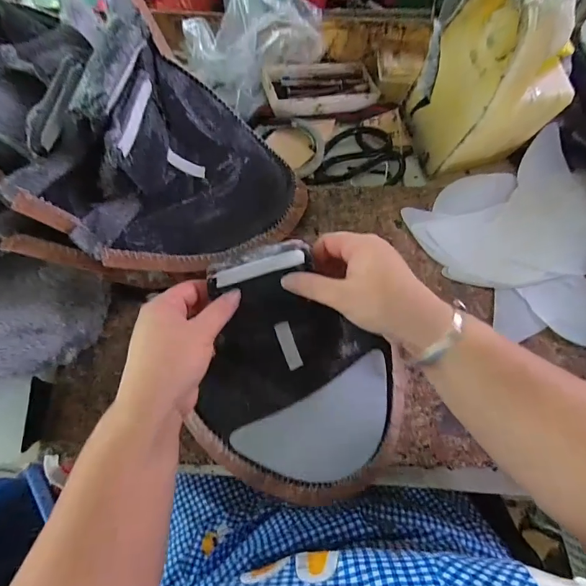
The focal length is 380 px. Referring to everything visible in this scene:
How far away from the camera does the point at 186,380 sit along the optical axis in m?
0.263

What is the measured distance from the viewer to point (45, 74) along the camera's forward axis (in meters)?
0.318

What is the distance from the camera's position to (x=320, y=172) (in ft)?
1.578

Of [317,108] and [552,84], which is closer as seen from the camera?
[552,84]

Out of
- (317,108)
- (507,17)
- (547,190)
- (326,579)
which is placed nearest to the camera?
(326,579)

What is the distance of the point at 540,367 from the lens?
0.259m

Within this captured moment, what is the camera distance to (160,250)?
1.186 ft

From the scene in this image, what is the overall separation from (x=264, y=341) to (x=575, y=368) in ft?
0.990

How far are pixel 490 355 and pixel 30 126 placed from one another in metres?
0.378

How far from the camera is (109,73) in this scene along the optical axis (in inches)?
11.08

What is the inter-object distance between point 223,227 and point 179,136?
0.107 meters

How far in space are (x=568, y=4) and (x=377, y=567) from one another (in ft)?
1.417

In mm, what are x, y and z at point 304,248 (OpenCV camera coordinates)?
(9, -36, 307)

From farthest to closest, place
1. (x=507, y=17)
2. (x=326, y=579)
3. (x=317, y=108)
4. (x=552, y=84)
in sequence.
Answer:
(x=317, y=108) > (x=552, y=84) > (x=507, y=17) > (x=326, y=579)

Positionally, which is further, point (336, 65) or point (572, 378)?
point (336, 65)

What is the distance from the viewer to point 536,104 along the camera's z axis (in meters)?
0.387

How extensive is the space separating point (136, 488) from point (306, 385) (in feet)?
0.498

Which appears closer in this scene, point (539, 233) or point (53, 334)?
point (53, 334)

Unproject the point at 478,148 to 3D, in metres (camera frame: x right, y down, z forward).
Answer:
(0.209, -0.163, 0.429)

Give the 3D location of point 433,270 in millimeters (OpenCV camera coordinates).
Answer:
(149, -23, 403)

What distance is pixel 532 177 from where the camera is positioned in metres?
0.444

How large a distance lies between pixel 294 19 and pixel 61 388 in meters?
0.493

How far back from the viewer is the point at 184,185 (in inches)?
15.55
